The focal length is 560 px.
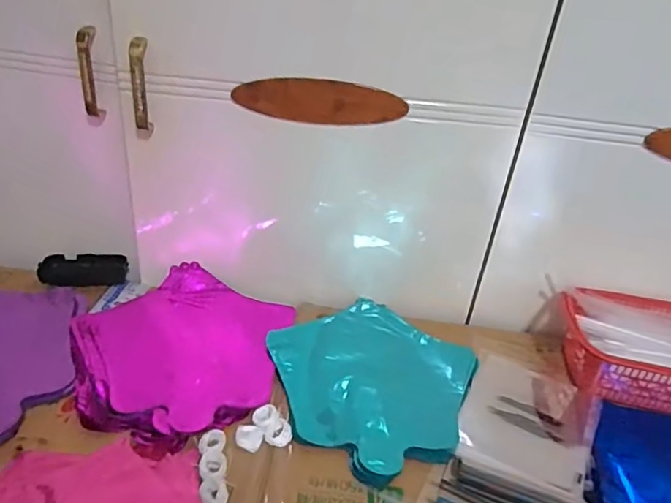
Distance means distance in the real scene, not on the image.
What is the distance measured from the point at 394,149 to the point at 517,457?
0.356 m

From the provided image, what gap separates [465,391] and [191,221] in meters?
0.398

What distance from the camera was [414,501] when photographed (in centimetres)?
51.7

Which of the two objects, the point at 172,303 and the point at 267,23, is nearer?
the point at 267,23

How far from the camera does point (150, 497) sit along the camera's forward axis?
48.0 centimetres

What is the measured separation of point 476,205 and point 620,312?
0.218 m

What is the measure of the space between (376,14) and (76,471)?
23.97 inches

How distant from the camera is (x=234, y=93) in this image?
612 mm

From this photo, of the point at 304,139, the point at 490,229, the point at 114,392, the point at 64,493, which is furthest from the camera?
the point at 490,229

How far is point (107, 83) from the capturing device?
630mm

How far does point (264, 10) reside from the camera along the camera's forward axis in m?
0.651

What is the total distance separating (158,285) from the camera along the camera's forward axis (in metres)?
0.759

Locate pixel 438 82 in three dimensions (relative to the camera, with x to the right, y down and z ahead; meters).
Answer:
(0.135, -0.223, 0.733)

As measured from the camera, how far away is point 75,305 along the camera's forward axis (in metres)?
0.688

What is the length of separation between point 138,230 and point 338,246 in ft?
0.879

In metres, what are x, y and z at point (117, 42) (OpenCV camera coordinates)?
(-0.241, -0.230, 0.599)

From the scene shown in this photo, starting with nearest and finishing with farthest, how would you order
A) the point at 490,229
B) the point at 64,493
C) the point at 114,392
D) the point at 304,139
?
the point at 64,493 < the point at 114,392 < the point at 304,139 < the point at 490,229

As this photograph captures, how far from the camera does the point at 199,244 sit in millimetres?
739

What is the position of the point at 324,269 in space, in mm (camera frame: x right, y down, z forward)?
(-16, 23, 740)

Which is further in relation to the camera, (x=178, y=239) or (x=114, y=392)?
(x=178, y=239)

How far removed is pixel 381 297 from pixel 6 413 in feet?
1.496

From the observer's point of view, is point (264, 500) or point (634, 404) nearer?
point (264, 500)

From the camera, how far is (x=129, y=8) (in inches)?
22.77
